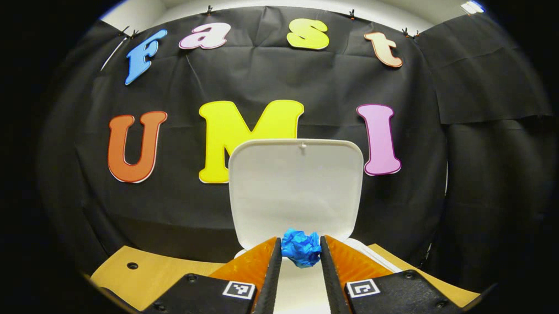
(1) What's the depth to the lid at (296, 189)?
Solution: approx. 8.2 in
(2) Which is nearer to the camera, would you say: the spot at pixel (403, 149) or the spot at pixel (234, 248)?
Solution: the spot at pixel (234, 248)
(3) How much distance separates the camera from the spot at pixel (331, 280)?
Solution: approx. 2.7 in
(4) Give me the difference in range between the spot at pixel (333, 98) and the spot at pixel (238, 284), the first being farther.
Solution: approx. 18.6 in
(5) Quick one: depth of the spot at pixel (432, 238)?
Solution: approx. 20.7 in
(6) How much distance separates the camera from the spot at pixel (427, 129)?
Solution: approx. 20.3 in
